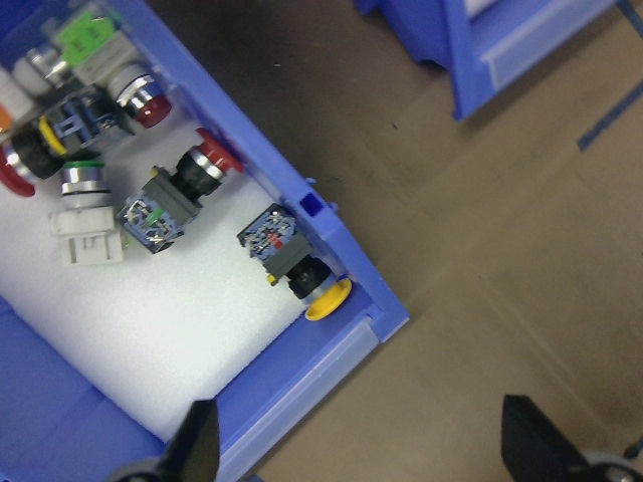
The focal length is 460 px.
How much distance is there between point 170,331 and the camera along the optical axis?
0.319 meters

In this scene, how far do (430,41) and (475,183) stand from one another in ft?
0.388

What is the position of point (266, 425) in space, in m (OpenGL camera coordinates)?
(-0.035, -0.110, -0.277)

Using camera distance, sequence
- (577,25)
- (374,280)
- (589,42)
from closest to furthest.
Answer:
(374,280) < (577,25) < (589,42)

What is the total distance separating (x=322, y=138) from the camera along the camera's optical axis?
1.144 feet

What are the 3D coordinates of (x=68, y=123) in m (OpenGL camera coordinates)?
(-0.147, 0.067, -0.265)

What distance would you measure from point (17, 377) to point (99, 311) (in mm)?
59

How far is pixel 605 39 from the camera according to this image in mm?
368

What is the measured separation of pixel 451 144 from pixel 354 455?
25.9 cm

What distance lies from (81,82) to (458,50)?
0.222 meters

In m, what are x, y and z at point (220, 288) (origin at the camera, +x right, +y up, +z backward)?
(-0.073, -0.034, -0.322)

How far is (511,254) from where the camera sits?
1.227 feet

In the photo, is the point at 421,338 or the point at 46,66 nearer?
the point at 46,66

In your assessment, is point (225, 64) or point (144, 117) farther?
point (225, 64)

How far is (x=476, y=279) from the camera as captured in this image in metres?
0.372

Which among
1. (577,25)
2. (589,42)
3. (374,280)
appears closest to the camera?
(374,280)

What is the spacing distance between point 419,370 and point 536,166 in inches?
7.39

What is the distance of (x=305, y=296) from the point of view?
0.981 feet

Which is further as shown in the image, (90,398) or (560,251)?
(560,251)

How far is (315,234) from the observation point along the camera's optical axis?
0.244 m

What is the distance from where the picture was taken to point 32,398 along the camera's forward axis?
0.267 meters

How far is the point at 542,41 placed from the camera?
30.7cm

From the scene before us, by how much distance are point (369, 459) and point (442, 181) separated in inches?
9.06
